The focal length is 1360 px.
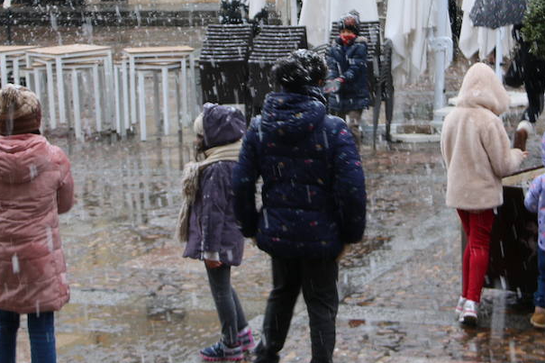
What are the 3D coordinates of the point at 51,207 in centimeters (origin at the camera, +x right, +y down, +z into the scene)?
(-95, 11, 588)

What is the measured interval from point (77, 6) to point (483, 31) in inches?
880

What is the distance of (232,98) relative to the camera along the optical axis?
13835 millimetres

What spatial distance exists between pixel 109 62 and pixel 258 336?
25.2 ft

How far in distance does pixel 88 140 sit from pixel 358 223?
8.69 m

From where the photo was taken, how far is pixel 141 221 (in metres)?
10.1

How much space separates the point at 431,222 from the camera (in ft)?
31.8

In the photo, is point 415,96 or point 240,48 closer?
point 240,48

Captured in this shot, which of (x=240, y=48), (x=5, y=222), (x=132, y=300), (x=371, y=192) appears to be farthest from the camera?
(x=240, y=48)

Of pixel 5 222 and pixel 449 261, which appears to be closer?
pixel 5 222

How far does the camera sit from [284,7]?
16.3m

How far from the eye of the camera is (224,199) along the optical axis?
21.8 feet

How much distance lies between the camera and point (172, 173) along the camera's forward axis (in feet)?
39.7

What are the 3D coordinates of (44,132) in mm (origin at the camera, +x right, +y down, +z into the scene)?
(-2405, -514, 14366)

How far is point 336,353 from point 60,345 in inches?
57.8

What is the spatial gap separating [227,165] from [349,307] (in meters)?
1.47

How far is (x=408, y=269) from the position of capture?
846cm

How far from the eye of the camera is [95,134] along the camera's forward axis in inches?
568

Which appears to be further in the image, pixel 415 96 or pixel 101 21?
pixel 101 21

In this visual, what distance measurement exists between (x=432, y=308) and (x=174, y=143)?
6569 mm

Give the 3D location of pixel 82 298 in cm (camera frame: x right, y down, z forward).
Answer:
(-112, 69, 805)

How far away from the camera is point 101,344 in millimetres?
7150

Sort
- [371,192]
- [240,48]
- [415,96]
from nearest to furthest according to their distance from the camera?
1. [371,192]
2. [240,48]
3. [415,96]
